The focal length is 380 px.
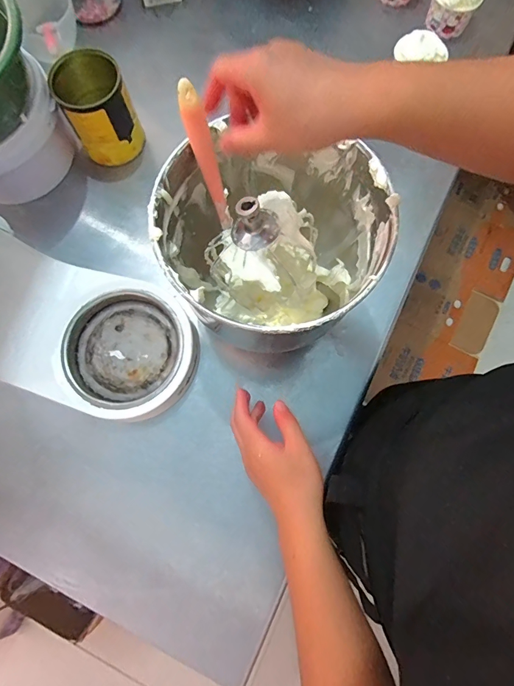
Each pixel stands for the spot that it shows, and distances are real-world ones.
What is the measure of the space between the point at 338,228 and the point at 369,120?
0.246 metres

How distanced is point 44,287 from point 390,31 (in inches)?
30.58

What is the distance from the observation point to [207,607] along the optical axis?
0.477 metres

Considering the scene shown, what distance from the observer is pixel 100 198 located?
612 mm

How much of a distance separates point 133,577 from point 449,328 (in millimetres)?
1305

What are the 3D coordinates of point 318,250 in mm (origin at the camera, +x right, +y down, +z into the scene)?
(86, -129, 529)

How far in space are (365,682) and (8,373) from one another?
483 mm

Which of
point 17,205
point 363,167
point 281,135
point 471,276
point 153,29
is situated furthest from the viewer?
point 471,276

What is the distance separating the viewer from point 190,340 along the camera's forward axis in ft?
1.690

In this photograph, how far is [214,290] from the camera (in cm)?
51.7

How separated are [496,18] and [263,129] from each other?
84.6 cm

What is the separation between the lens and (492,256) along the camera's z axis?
1.438m

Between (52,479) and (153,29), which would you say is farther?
(153,29)

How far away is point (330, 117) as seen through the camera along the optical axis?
9.89 inches

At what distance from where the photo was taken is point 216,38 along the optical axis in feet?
2.271

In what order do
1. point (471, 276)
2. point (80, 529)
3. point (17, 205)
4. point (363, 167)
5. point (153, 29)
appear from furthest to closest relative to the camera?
point (471, 276), point (153, 29), point (17, 205), point (80, 529), point (363, 167)

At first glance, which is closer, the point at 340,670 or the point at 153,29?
the point at 340,670

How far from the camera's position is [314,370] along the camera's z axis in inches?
21.30

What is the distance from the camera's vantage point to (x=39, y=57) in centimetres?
55.6

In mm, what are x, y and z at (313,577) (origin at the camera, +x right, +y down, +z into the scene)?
(48, 196, 315)

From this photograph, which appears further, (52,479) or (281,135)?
(52,479)

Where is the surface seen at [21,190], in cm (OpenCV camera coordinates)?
(-35.9, -23.2, 57.6)

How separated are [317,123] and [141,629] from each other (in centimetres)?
57.3
